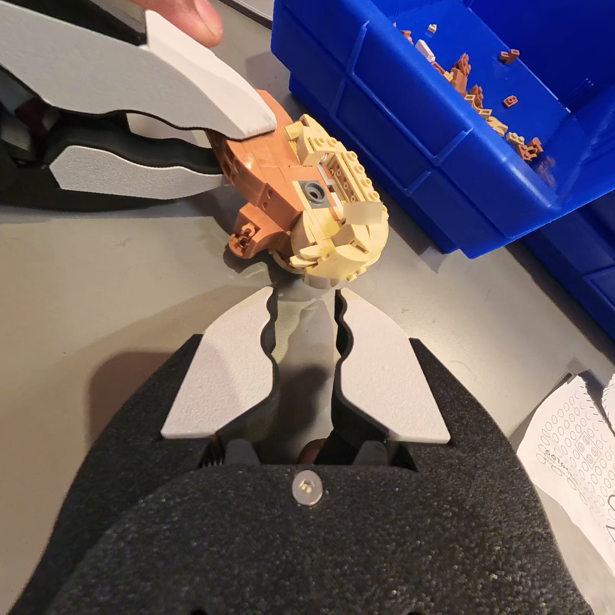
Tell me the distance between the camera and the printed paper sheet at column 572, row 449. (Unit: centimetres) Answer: approx. 18.6 centimetres
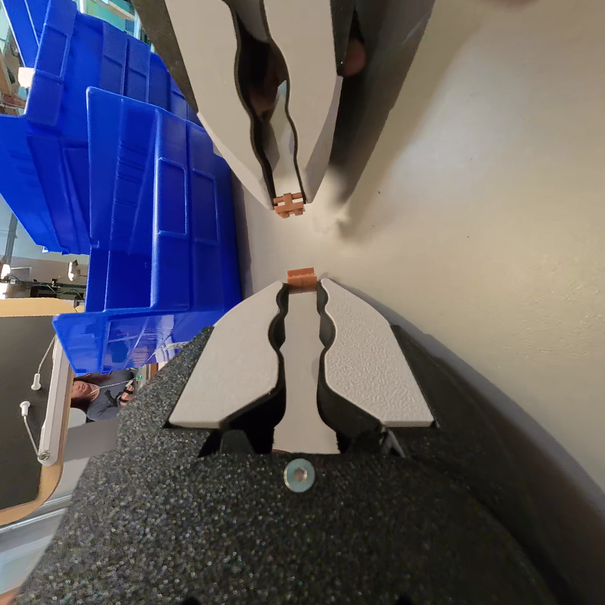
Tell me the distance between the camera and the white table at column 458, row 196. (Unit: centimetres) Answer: approx. 9.7 centimetres
